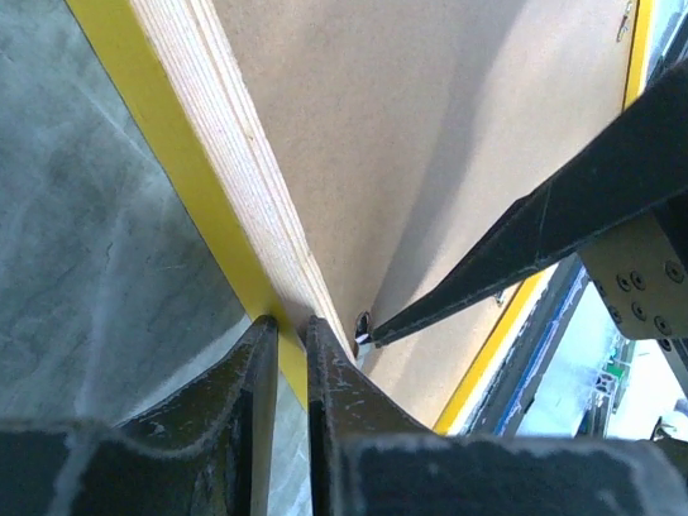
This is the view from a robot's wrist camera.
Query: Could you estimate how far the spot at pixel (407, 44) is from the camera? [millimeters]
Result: 167 millimeters
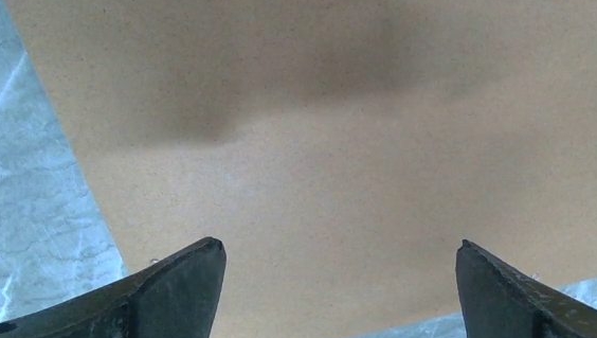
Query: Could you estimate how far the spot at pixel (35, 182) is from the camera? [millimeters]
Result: 194 millimeters
